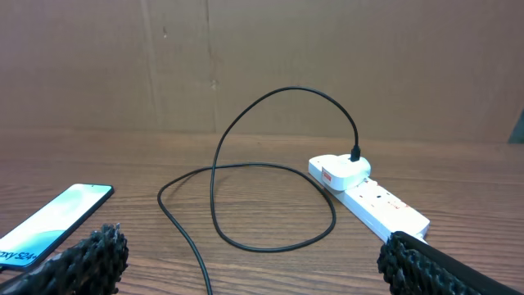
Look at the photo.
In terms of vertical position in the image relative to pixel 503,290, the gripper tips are further up.
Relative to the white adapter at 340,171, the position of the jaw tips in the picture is lower.
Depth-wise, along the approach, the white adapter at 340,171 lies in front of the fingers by 10 inches.
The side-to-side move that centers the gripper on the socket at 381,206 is 6 inches to the right.
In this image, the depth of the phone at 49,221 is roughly 14 inches.
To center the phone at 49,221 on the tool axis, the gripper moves 11 inches to the left and 7 inches down.
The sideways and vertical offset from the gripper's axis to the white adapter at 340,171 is 5 inches to the right and 5 inches down.
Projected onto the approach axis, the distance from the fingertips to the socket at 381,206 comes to 9 inches.
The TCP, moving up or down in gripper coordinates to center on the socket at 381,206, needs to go 6 inches down.
